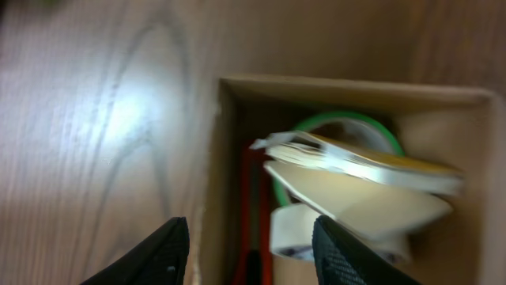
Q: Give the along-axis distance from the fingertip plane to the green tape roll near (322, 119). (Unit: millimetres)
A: 93
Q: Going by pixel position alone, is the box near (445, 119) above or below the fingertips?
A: above
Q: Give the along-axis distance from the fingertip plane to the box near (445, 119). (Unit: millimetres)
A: 74
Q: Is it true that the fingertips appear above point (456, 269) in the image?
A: yes
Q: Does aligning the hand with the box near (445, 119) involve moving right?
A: yes
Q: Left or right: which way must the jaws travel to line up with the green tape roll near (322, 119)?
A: right
